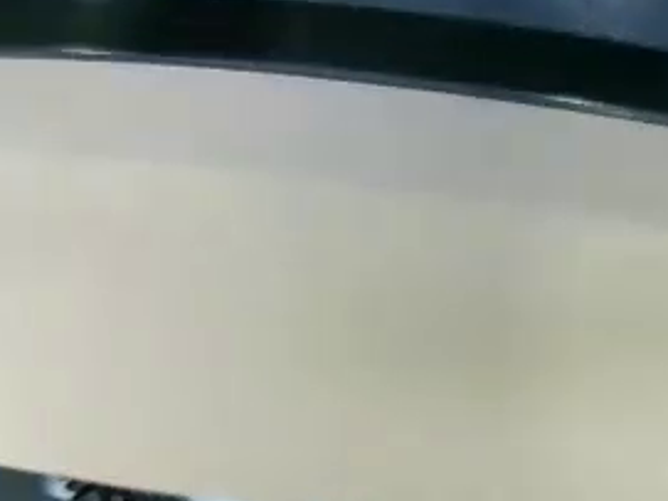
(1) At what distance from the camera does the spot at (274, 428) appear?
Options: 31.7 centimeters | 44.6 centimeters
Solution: 31.7 centimeters
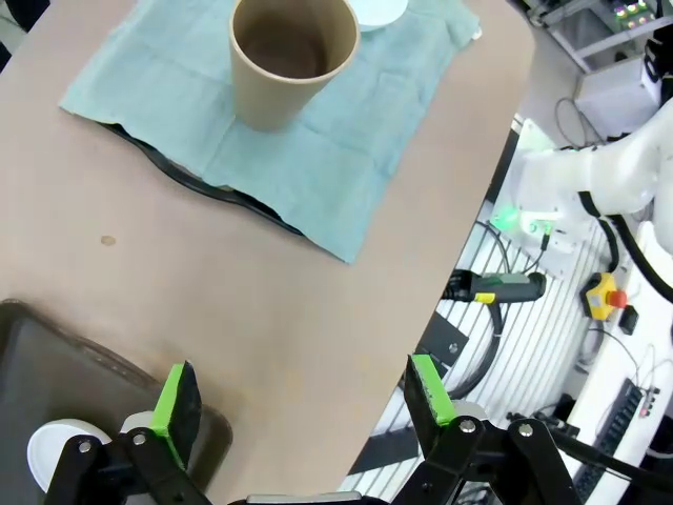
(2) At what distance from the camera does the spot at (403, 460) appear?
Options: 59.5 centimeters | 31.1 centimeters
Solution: 59.5 centimeters
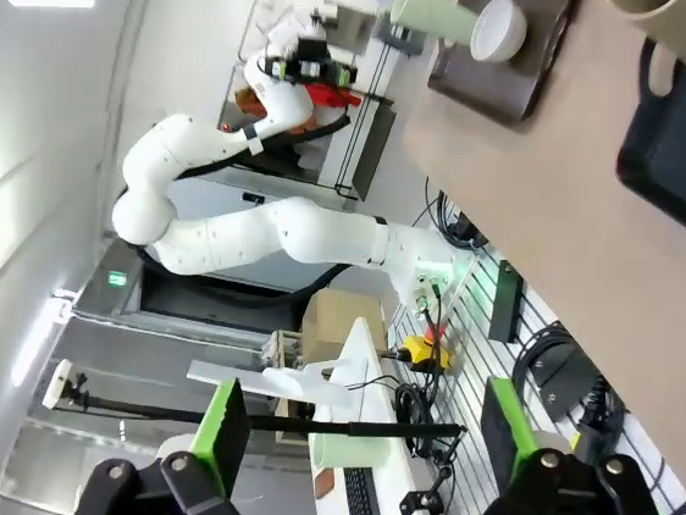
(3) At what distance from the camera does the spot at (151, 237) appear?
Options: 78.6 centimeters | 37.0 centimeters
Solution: 78.6 centimeters
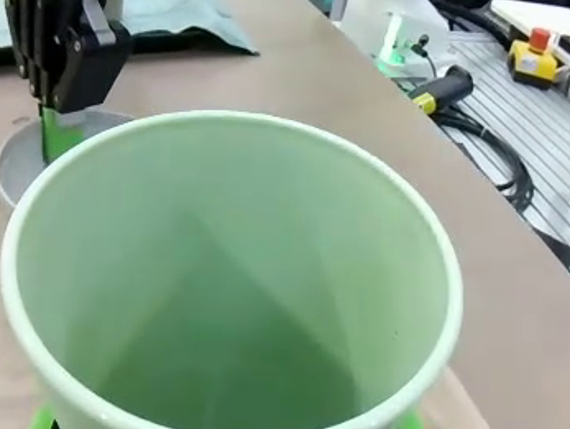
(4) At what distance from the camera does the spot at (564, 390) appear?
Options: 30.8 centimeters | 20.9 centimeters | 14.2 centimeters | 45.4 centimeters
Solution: 30.8 centimeters
